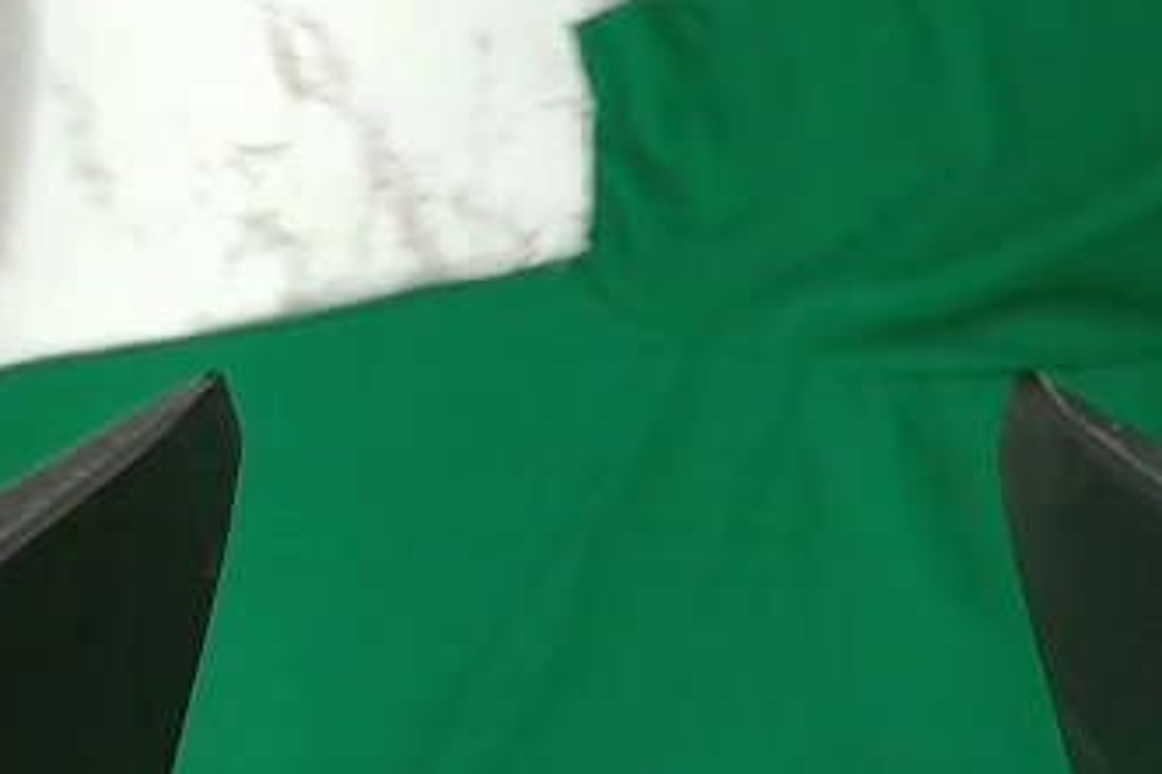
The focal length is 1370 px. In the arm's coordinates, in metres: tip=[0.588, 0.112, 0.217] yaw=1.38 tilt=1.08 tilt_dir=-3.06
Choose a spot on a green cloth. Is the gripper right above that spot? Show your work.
Green cloth: pixel (624, 733)
Spot straight below the gripper: (1017, 420)
Offset right in the image: about -0.112 m
Offset up in the image: about -0.085 m
Image right, in the arm's axes = (cos(yaw), sin(yaw)) = (cos(1.38), sin(1.38)) = (0.190, 0.982)
Image up, in the arm's axes = (-sin(yaw), cos(yaw)) = (-0.982, 0.190)
Move = offset right * image right + offset up * image up = -0.112 * (0.190, 0.982) + (-0.085) * (-0.982, 0.190) = (0.062, -0.126) m
New position = tip + move = (0.588, 0.112) + (0.062, -0.126) = (0.650, -0.014) m
Distance to move = sqrt(0.062^2 + (-0.126)^2) = 0.140 m
Lined up (within 0.02 m)? 0.140 >= 0.02, so no
